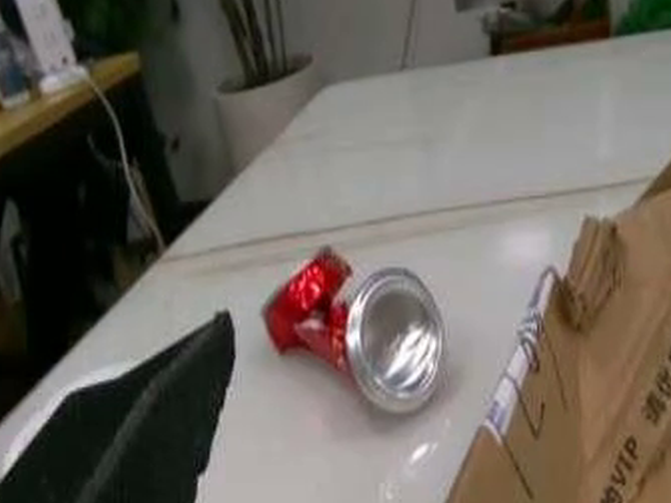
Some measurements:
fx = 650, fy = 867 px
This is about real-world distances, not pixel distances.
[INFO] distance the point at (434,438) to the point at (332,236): 22.4 centimeters
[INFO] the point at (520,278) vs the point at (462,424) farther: the point at (520,278)
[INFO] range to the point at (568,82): 64.2 centimeters
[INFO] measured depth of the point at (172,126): 297.7 centimeters
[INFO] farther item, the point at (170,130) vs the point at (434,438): the point at (170,130)
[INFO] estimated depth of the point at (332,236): 51.0 centimeters
